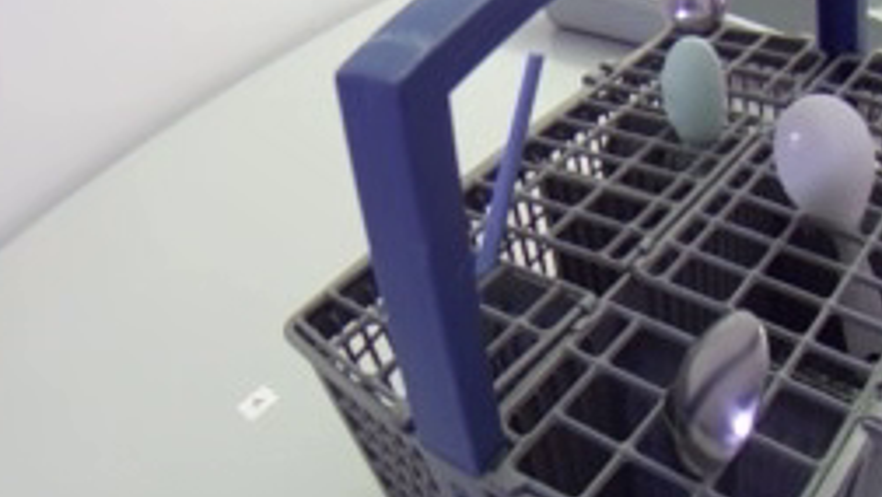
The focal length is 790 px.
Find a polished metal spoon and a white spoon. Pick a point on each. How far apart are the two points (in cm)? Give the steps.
Polished metal spoon: pixel (726, 376), depth ≈ 15.4 cm
White spoon: pixel (820, 148), depth ≈ 18.6 cm
Gap across the image ≈ 6.6 cm
Depth gap = 18.6 - 15.4 = 3.2 cm
Total distance = √(gap across the image² + depth gap²) = √(6.6² + 3.2²) = 7.3 cm
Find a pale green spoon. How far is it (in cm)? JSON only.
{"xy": [691, 85], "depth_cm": 22.8}
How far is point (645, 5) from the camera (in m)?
0.51
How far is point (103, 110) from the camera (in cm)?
59.0
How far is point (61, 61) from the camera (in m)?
0.54
